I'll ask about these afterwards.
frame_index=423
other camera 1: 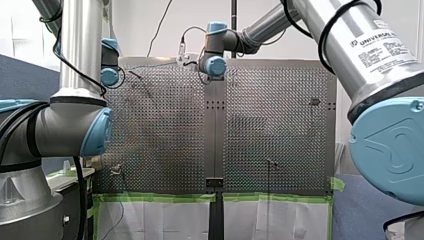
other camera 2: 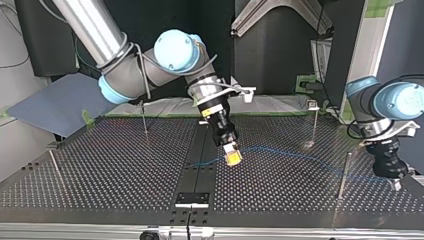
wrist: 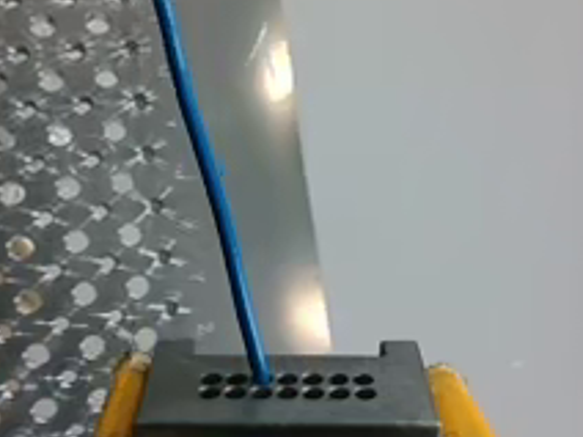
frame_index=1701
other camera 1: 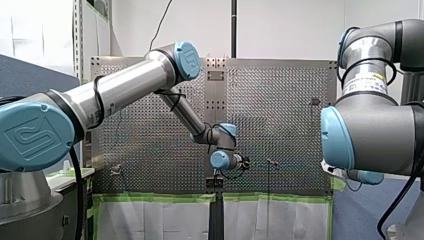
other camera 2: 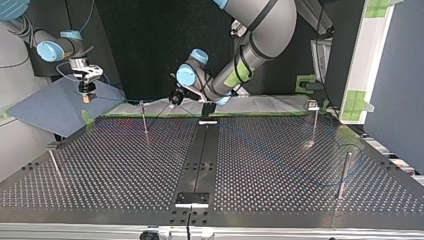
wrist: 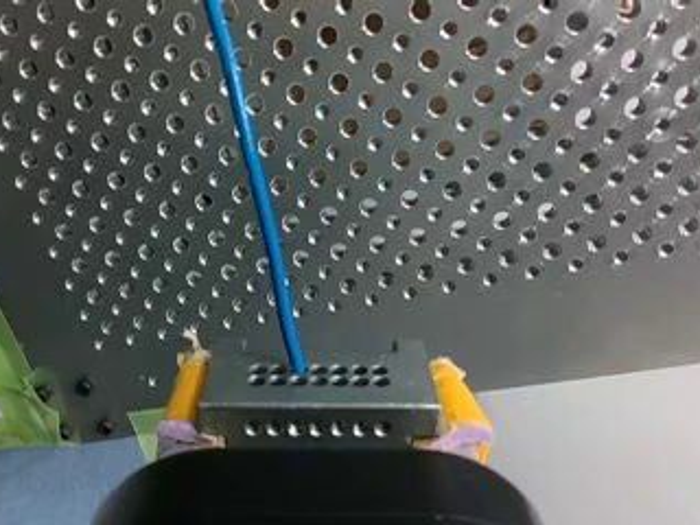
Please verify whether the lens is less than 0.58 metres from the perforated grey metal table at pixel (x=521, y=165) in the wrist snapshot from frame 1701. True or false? true
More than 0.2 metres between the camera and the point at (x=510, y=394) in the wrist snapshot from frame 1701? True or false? true
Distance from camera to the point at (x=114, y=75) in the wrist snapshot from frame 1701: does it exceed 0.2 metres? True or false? true
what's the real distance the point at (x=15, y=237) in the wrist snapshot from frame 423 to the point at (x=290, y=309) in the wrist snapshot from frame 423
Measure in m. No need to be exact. about 0.11 metres
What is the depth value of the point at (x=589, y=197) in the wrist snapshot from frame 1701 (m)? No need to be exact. about 0.30 metres
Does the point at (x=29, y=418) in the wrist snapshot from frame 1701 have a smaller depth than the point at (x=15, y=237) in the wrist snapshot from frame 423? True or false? false
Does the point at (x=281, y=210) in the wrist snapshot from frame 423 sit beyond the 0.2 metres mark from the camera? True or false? true
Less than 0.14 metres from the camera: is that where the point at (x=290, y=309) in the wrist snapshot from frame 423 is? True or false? false
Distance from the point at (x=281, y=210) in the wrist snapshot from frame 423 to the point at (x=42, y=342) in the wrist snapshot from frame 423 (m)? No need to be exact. about 0.10 metres
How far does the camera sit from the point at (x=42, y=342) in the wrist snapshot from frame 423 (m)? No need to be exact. about 0.30 metres
